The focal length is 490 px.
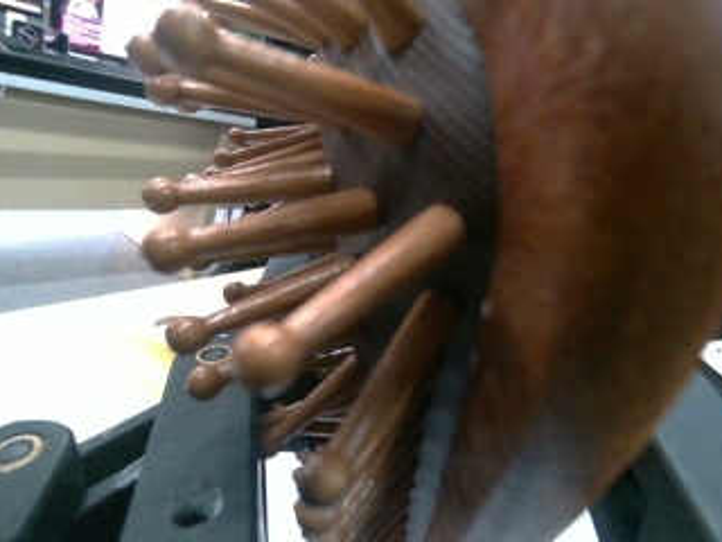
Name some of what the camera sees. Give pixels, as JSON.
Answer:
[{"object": "brush", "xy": [594, 260]}]

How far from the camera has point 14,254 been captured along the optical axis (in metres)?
1.491

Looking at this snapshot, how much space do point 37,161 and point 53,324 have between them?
1.188 m

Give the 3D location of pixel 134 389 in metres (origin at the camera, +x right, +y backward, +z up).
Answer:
(-0.182, -0.387, -0.095)

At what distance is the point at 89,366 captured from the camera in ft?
1.291

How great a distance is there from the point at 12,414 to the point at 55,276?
1.492 m

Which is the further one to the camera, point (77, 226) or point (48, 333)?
point (77, 226)

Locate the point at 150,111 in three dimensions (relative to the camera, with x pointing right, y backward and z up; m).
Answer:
(-0.685, -1.569, 0.517)

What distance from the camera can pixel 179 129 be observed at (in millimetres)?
1673

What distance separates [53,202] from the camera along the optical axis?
1.449 m

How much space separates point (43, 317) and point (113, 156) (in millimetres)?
1267

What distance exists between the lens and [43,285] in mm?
1580

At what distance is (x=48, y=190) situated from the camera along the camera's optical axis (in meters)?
1.425

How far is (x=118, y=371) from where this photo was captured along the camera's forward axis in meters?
0.399

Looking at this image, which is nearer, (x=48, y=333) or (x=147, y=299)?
(x=48, y=333)

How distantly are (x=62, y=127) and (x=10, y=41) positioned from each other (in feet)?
1.115

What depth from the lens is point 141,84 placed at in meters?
1.144

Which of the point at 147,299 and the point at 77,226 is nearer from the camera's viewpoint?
the point at 147,299
